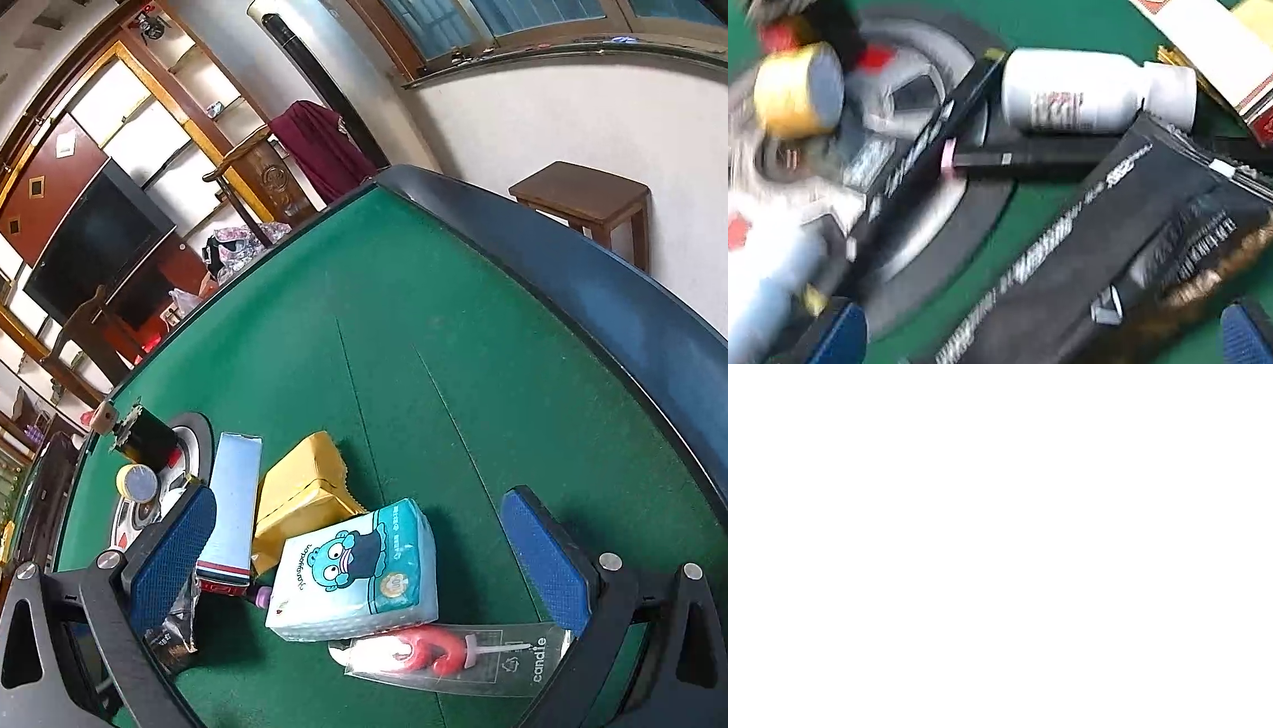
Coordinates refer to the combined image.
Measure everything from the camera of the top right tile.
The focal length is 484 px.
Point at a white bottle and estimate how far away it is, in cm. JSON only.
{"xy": [1084, 103], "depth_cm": 19.5}
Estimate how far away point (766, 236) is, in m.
0.164
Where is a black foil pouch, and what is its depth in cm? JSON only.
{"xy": [1109, 283], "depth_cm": 14.0}
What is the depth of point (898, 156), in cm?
22.0
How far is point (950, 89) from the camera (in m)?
0.244
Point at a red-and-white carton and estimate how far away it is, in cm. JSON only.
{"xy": [1218, 47], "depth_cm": 18.3}
